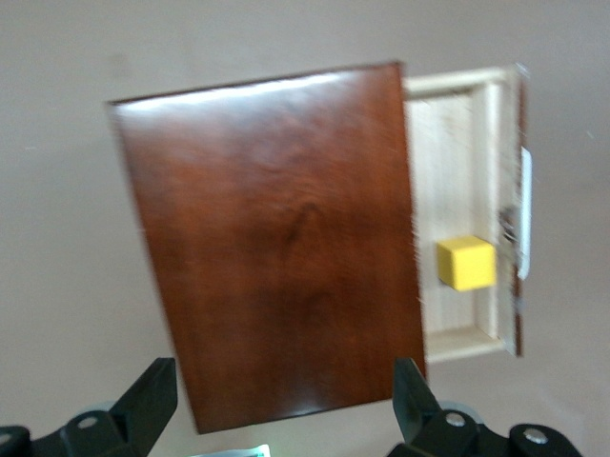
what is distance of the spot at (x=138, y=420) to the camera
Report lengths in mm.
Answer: 119 mm
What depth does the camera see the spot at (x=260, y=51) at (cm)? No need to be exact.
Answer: 50 cm
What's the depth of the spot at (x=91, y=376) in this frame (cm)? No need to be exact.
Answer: 59 cm
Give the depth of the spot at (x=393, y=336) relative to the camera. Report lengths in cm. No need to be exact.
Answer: 39 cm
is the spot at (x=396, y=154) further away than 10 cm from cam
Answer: yes
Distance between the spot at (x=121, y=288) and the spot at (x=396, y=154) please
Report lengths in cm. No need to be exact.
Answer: 45 cm
